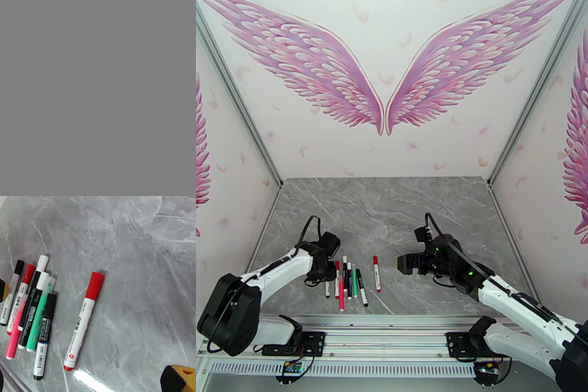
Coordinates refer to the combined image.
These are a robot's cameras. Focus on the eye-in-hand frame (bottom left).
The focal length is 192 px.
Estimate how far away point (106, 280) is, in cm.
27.0
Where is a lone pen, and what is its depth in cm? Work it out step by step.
Position in the image: (79, 327)
Opposite edges: (68, 371), (99, 272)
Size in the image = sqrt((99 - 68)^2 + (371 - 272)^2) = 104 px
Physical size: about 14.6 cm
Depth = focal length * physical size / size in the image = 192 * 14.6 / 104 = 27.0 cm
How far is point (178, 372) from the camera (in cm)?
7.7
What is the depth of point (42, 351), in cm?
28.5
